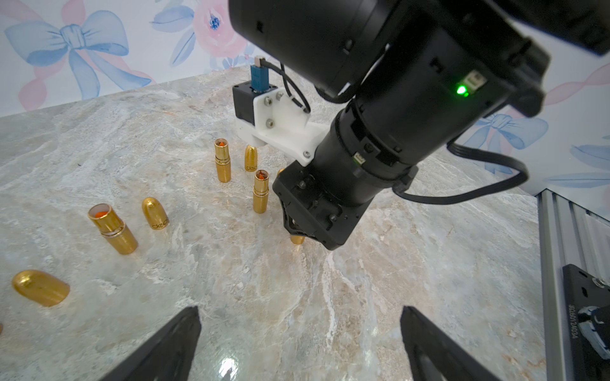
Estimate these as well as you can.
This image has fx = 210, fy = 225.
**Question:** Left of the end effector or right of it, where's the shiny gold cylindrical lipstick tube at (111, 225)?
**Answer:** Left

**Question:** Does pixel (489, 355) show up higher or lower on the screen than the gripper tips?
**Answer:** Lower

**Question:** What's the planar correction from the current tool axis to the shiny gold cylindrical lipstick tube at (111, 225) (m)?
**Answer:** 0.170 m left, 0.023 m down

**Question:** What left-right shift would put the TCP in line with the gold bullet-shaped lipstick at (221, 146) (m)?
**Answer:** 0.099 m left

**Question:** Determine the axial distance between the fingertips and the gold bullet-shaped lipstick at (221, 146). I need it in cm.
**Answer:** 20.0 cm

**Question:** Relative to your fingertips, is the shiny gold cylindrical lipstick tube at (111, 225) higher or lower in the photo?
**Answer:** Higher

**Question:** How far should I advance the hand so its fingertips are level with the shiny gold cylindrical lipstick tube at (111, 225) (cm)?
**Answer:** 9.7 cm

